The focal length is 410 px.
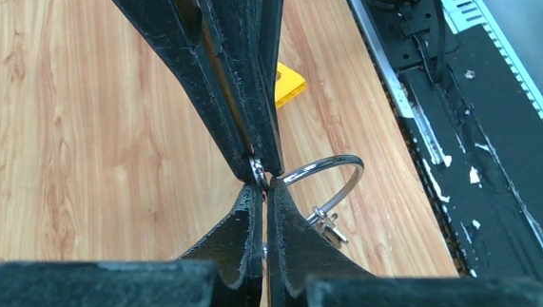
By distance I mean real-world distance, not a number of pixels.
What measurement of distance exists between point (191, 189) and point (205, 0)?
1.110ft

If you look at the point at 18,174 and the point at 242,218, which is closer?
the point at 242,218

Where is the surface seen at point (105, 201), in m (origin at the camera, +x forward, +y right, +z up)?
(0.437, -0.177, -0.051)

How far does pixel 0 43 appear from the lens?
552mm

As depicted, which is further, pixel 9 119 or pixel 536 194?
pixel 9 119

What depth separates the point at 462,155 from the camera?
0.386 m

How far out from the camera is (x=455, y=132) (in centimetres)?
39.6

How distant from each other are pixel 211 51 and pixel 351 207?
0.302m

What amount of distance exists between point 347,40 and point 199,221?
25.2cm

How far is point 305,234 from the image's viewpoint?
0.314ft

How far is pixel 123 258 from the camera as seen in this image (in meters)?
0.412

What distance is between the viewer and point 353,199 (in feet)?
1.281

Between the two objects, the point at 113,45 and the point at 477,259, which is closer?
the point at 477,259

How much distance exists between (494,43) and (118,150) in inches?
16.45

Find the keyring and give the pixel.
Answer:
(335,159)

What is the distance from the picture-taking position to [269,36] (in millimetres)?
139

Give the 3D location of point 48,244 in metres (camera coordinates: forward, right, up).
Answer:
(0.432, -0.234, -0.096)

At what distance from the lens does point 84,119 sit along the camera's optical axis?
48.1cm
